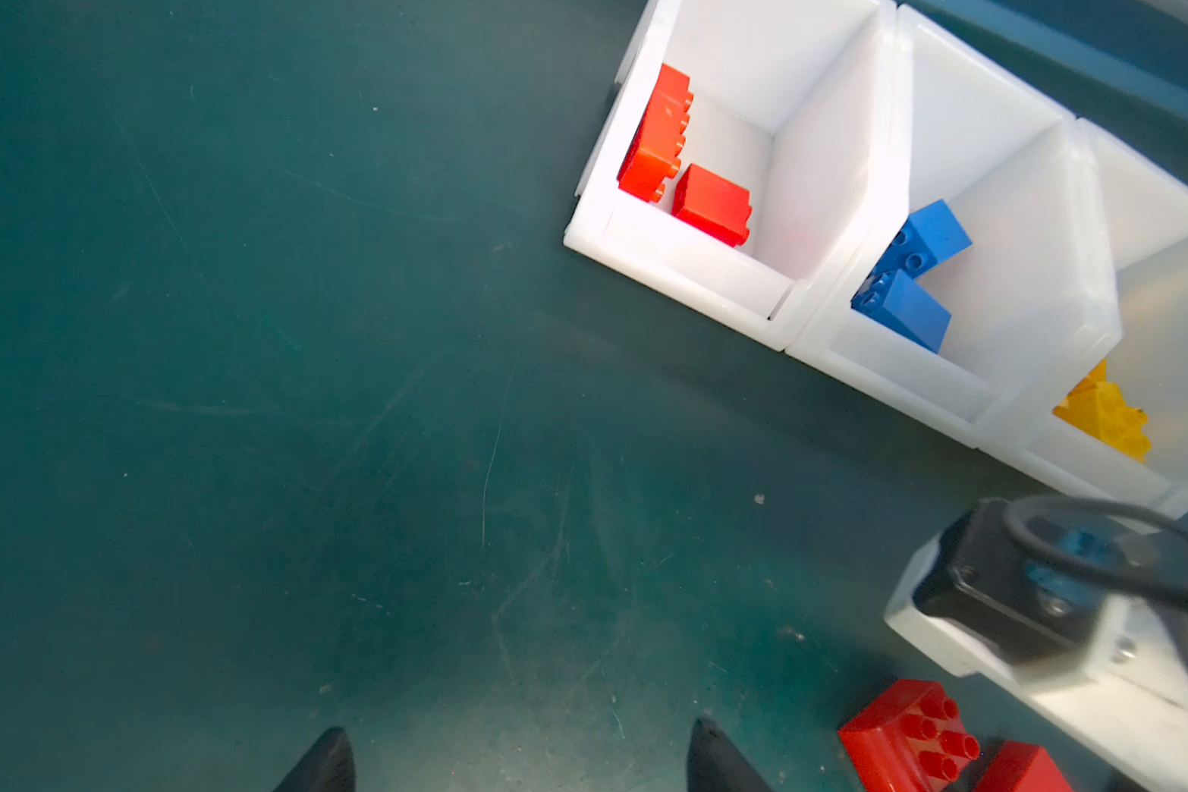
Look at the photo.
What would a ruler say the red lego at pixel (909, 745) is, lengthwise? 5.2 centimeters.
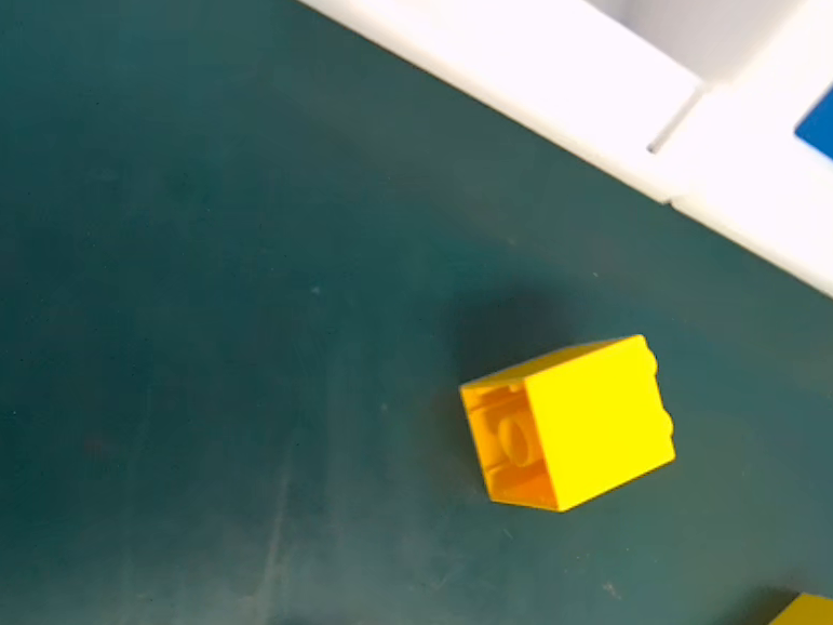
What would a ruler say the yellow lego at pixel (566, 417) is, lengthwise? 4.9 centimeters.
